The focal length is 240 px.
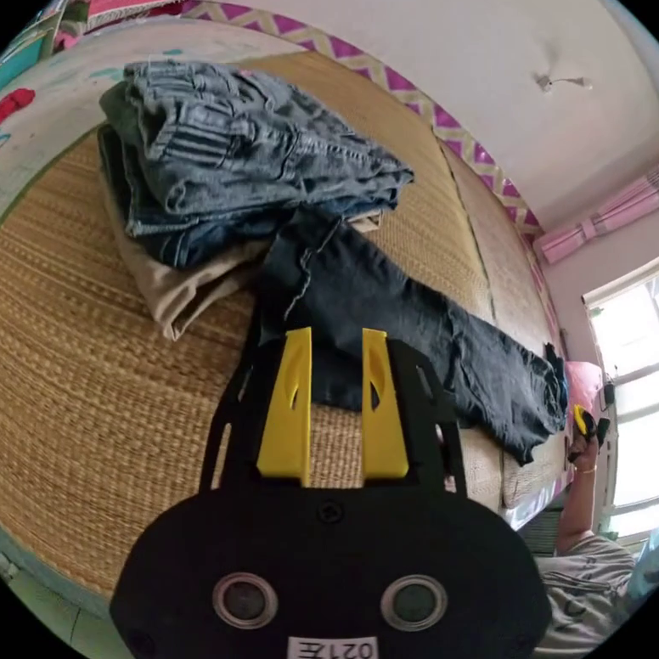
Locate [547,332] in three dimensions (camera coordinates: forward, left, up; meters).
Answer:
(1.523, -1.858, -0.029)

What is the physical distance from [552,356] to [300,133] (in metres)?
1.948

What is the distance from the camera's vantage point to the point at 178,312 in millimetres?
294

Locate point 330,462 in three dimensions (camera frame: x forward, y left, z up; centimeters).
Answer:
(36.2, 0.0, -22.0)

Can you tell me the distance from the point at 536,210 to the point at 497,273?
2475mm

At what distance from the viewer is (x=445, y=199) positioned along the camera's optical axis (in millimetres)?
1031

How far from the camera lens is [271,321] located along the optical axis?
367 millimetres

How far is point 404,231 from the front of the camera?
2.264ft

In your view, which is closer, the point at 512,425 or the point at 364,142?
the point at 364,142

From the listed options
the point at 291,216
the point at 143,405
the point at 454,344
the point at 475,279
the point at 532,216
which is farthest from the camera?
the point at 532,216

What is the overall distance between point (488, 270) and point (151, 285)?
1.297m

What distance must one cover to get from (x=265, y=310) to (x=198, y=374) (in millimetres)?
142

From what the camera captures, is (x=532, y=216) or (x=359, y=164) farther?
(x=532, y=216)

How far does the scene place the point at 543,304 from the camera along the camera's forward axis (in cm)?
177.7

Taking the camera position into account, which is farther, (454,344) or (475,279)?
(475,279)

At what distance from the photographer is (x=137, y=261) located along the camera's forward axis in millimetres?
269

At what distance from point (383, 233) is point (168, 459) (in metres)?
0.689

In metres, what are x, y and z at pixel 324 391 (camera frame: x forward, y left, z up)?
(0.389, 0.009, -0.101)

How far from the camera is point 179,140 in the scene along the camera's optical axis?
6.88 inches

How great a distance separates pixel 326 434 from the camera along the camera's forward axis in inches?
14.78

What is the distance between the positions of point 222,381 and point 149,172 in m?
0.292

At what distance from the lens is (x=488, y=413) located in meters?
0.599

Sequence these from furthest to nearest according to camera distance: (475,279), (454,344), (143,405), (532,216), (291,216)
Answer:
(532,216) → (475,279) → (454,344) → (291,216) → (143,405)
